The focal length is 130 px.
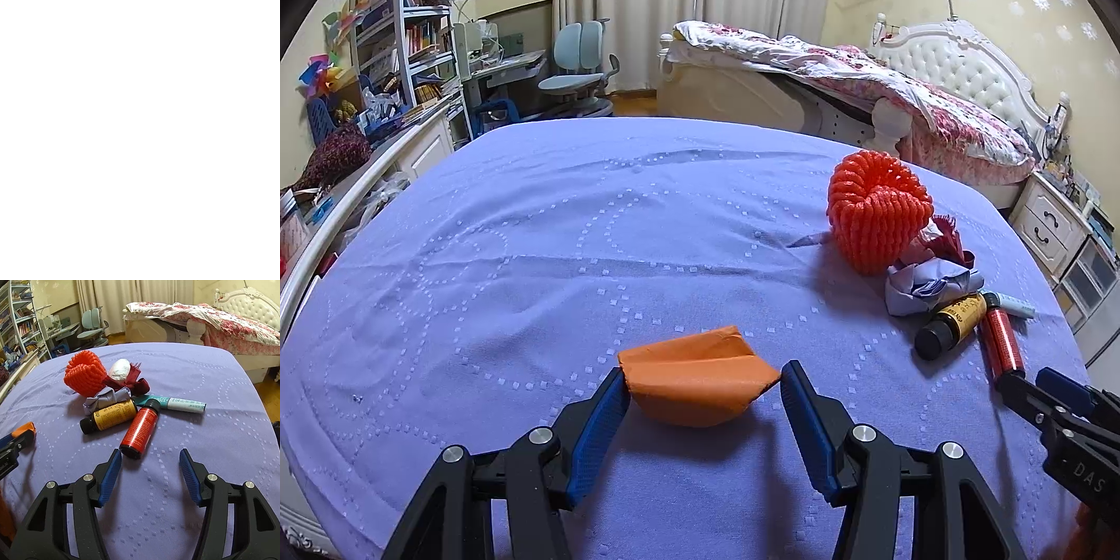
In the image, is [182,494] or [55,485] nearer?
[55,485]

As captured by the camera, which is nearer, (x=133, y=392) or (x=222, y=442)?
(x=222, y=442)

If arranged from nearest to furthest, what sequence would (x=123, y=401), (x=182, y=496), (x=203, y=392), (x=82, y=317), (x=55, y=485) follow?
(x=55, y=485) → (x=182, y=496) → (x=123, y=401) → (x=203, y=392) → (x=82, y=317)

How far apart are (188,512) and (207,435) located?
86 mm

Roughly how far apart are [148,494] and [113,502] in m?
0.03

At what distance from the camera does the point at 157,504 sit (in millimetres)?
99

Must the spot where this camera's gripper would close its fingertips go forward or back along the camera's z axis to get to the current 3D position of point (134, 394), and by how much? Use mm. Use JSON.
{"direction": "forward", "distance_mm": 50}

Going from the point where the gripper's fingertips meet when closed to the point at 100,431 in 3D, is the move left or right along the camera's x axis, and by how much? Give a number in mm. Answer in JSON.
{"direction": "left", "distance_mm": 61}

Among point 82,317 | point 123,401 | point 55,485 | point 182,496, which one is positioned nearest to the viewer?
point 55,485

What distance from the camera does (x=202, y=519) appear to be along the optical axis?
3.22 inches

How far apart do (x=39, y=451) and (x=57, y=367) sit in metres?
0.30

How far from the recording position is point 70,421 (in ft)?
0.59

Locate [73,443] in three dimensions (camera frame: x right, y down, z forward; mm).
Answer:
(-86, 30, 154)

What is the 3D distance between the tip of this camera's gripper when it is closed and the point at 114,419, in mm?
59

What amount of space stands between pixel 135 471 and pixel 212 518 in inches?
3.53

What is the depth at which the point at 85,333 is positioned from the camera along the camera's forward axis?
1.78 meters

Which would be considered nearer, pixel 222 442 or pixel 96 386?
pixel 222 442

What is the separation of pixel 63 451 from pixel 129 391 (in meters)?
0.12

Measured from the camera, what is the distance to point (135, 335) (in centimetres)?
150.1

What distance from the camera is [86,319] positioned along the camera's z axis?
171.7cm

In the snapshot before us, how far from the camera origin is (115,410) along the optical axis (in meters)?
0.15

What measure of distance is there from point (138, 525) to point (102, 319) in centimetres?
287.8

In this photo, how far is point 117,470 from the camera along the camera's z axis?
10.5 centimetres

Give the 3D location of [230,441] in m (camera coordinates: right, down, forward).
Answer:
(0.101, 0.025, 0.122)

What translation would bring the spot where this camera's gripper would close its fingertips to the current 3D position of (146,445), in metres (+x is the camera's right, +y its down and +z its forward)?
(-0.006, -0.010, 0.003)

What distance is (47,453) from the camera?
0.490 feet

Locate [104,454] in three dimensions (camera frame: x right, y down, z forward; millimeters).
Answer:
(-40, 38, 139)
